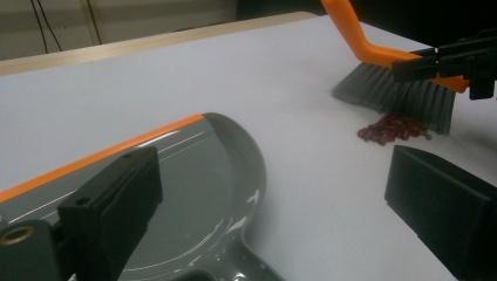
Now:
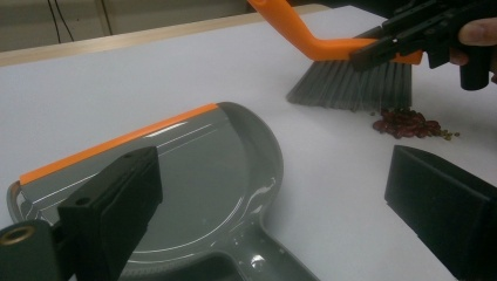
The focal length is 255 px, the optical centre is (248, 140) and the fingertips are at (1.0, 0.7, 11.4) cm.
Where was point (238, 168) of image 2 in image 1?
[223, 179]
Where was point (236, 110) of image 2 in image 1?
[221, 121]
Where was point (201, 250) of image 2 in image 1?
[182, 267]
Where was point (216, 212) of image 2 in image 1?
[199, 227]
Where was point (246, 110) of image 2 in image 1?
[231, 121]
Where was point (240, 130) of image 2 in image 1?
[225, 141]
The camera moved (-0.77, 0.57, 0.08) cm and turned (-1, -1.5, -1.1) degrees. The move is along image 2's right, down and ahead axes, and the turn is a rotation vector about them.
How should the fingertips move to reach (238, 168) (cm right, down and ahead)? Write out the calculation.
Match in image 1: (223, 179)
Lens distortion: small
With the camera's turn undone = (223, 179) rotated by (1, 1.5, 1.1) degrees = (229, 174)
Disparity in x = 229 − 238 = -9 px, too small to triangulate
Depth by eye ≈ 21.9 cm
Right of the camera = (x − centre x) × depth ÷ focal length = (238 − 248) × 21.9 ÷ 255 = -0.9 cm
Down from the camera = (y − centre y) × depth ÷ focal length = (168 − 140) × 21.9 ÷ 255 = 2.4 cm
From the fingertips = (right, down, depth) − fingertips = (-0.9, 2.4, 21.9) − (1.0, 0.7, 11.4) = (-1.9, 1.7, 10.5) cm
Between the fingers? no
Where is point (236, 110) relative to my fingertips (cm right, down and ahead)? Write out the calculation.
Match in image 1: (221, 121)
Lens distortion: small
With the camera's turn undone = (221, 121) rotated by (1, 1.5, 1.1) degrees = (228, 116)
Disparity in x = 228 − 236 = -8 px, too small to triangulate
Depth by eye ≈ 25.2 cm
Right of the camera = (x − centre x) × depth ÷ focal length = (236 − 248) × 25.2 ÷ 255 = -1.2 cm
Down from the camera = (y − centre y) × depth ÷ focal length = (110 − 140) × 25.2 ÷ 255 = -3.0 cm
From the fingertips = (right, down, depth) − fingertips = (-1.2, -3.0, 25.2) − (1.0, 0.7, 11.4) = (-2.2, -3.7, 13.8) cm
Between the fingers? no
